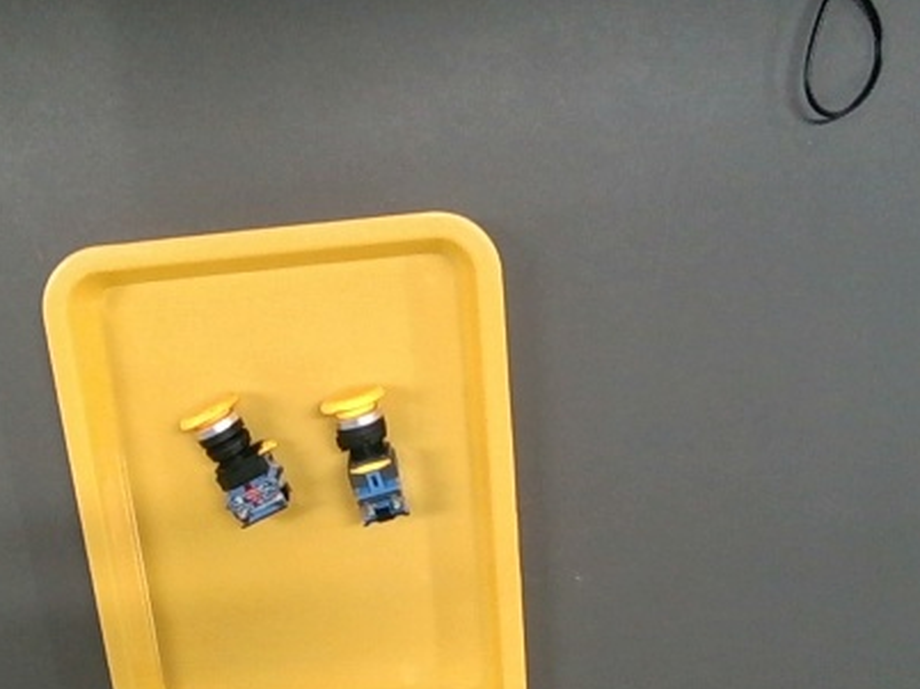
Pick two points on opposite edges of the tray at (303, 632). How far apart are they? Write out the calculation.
True span ~ 26.2 cm
Edge pixels: (80, 514), (511, 471)
Span in pixels = sqrt((511 - 80)**2 + (514 - 471)**2) = 433 px
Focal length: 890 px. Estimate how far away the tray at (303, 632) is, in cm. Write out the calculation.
Depth = focal length * true span / span in pixels = 890 * 26.2 / 433 = 53.9 cm
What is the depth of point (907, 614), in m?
0.563
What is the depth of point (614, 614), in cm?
57.3
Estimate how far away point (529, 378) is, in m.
0.537
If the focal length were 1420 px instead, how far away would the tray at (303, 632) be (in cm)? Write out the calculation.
Depth = focal length * true span / span in pixels = 1420 * 26.2 / 433 = 85.9 cm
